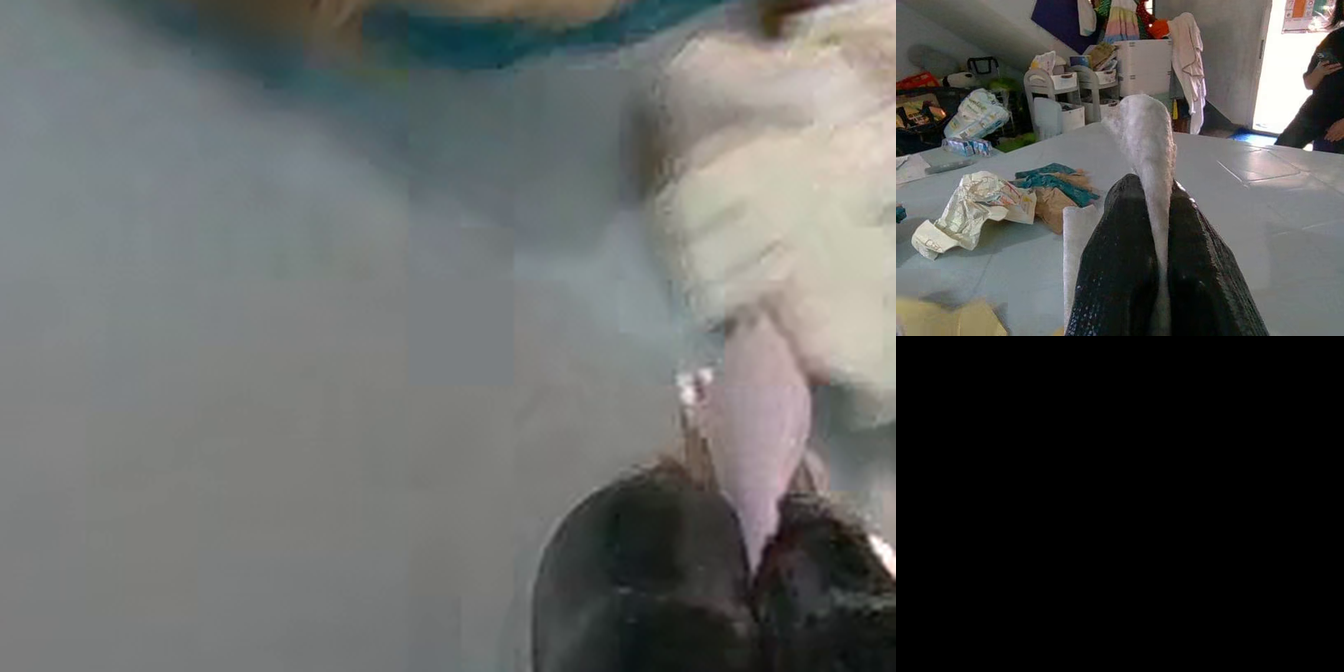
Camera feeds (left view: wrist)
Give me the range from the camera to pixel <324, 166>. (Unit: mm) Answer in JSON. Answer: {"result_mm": 169}
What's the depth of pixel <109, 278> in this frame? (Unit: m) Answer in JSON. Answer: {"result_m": 0.132}
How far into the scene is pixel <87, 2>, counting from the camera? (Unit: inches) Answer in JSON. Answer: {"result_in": 5.9}
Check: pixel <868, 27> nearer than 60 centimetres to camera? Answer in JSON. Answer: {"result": true}
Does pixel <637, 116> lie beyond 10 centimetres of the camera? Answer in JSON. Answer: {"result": true}
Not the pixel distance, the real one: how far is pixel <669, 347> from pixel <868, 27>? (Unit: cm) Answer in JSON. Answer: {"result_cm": 9.4}
